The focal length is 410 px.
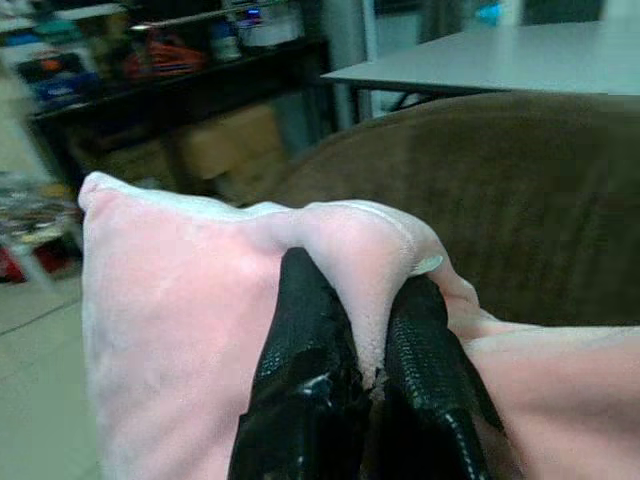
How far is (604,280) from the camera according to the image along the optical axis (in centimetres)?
47.2

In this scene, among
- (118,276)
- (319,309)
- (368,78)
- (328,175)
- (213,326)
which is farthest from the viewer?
(368,78)

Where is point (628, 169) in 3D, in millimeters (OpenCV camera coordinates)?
(361, -76, 470)

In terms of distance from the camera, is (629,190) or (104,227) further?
(629,190)

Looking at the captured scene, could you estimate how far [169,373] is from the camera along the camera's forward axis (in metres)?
0.11

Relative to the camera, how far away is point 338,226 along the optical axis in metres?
0.08

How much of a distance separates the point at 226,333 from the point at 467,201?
564 millimetres

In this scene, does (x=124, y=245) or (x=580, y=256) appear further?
(x=580, y=256)

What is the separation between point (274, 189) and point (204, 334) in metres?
0.64

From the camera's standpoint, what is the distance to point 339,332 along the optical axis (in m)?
0.06

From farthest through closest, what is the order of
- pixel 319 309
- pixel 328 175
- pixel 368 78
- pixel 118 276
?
pixel 368 78 > pixel 328 175 > pixel 118 276 > pixel 319 309

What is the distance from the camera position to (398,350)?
0.204 ft

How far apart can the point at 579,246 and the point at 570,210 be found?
0.154 feet

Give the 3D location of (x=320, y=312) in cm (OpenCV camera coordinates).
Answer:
(0.0, 1.3, 6.5)

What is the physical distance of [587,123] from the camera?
522 millimetres

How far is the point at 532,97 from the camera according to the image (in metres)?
0.60

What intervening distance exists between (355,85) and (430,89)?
0.747 feet

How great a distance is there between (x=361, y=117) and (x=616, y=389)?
1.08 metres

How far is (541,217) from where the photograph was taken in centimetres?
53.4

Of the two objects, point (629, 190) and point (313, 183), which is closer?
point (629, 190)

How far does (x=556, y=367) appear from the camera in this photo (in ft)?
0.23

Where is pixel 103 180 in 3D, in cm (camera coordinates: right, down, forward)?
(-10.5, -2.6, 19.7)

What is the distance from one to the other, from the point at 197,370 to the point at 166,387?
0.01 m
